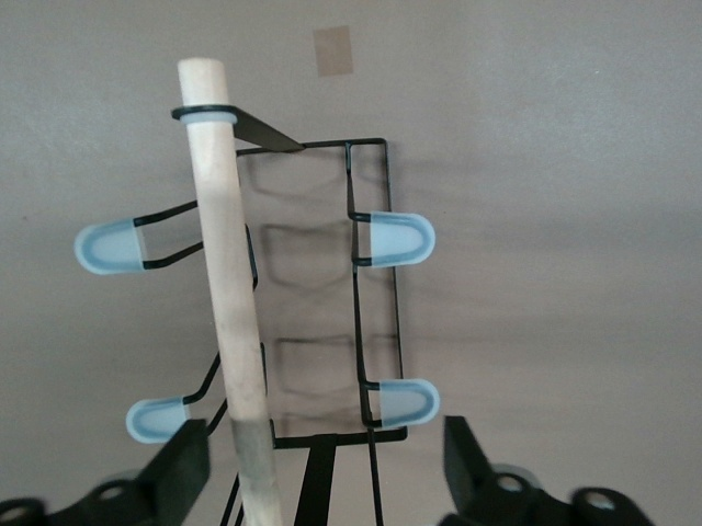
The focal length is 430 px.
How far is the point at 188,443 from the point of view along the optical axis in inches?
5.28

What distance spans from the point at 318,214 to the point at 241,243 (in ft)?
0.573

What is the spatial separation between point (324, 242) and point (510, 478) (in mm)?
222

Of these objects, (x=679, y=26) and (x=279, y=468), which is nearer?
(x=679, y=26)

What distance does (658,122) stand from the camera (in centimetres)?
28.7

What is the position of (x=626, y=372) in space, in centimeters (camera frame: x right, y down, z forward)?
(21.0, 8.0, 32.5)

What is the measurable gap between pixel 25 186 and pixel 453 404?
0.357 meters

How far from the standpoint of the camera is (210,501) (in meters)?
0.354

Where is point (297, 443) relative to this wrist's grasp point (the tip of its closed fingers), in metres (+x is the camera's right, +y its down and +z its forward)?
(-0.035, 0.079, 0.176)

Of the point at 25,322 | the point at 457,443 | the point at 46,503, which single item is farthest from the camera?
the point at 46,503

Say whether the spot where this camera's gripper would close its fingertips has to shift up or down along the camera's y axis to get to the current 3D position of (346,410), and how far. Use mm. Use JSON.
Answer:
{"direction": "down", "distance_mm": 51}

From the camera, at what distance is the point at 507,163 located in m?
0.295

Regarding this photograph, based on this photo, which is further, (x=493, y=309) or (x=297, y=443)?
(x=297, y=443)

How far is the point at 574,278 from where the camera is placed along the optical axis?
31.0cm

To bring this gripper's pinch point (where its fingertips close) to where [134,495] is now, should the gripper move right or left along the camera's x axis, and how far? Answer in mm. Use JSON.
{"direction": "left", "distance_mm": 44}

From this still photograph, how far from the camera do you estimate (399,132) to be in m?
0.292

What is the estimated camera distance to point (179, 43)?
282mm

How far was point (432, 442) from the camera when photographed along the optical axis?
0.340 meters

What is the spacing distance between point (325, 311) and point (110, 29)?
0.792 feet

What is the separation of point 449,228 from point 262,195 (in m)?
0.135

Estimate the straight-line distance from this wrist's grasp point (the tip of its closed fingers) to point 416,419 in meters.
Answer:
0.037

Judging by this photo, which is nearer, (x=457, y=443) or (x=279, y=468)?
(x=457, y=443)

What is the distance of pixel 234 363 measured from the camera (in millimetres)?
136

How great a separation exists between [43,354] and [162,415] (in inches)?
9.06

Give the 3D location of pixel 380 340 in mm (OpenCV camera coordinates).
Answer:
(19, 55, 323)

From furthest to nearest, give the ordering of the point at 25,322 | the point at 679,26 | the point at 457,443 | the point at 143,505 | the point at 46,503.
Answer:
the point at 46,503 > the point at 25,322 > the point at 679,26 > the point at 457,443 > the point at 143,505

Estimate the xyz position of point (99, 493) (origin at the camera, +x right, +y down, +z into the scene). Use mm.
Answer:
(-63, 56, 104)
